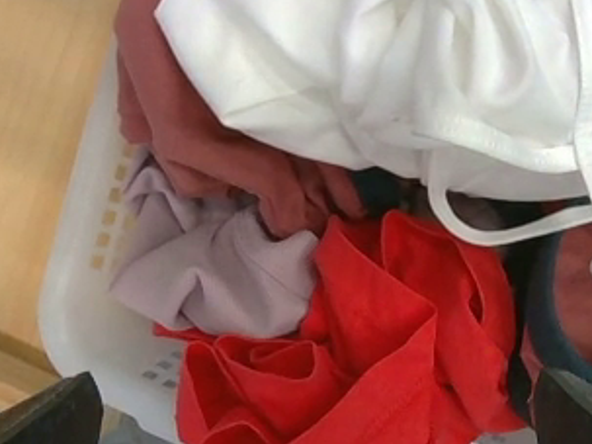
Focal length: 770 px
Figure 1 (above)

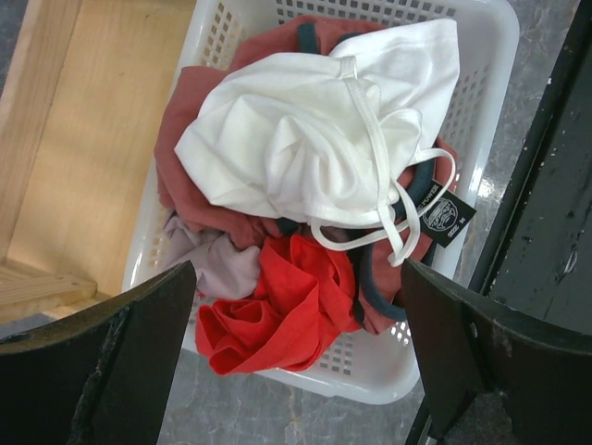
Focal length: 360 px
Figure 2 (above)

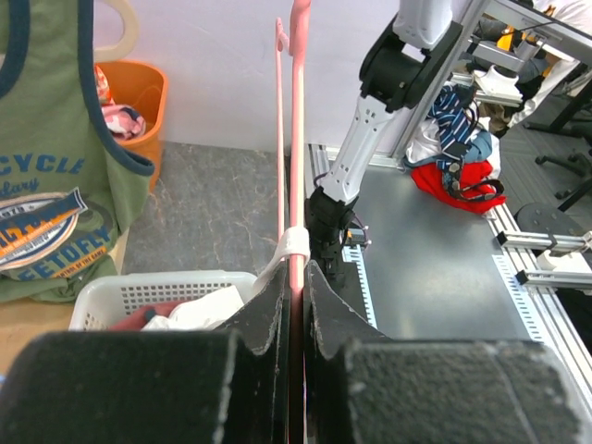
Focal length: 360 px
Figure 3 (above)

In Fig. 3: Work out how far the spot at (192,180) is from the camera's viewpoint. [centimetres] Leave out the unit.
82
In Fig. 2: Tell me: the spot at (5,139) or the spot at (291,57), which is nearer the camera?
spot at (291,57)
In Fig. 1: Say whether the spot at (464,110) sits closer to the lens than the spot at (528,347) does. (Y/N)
Y
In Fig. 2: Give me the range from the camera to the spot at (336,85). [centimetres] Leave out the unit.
23
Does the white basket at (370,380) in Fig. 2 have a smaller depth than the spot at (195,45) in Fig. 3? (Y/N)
Y
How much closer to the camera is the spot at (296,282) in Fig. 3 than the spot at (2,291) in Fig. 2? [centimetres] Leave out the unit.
21
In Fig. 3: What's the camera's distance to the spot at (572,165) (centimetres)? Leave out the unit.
262
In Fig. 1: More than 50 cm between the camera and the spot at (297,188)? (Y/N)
N
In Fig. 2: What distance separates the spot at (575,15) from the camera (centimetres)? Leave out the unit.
38
